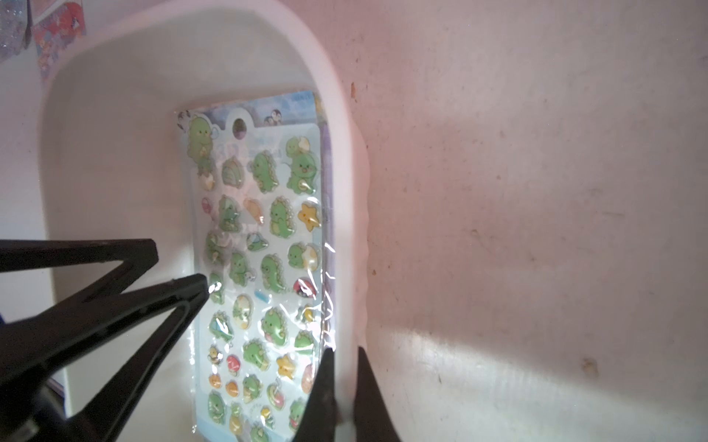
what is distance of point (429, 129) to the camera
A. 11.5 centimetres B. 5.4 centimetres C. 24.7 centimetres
A
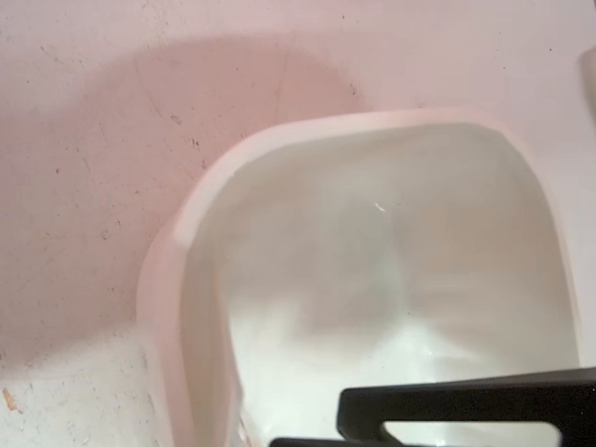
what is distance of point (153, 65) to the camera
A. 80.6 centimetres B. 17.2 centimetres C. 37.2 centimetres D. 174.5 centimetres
B
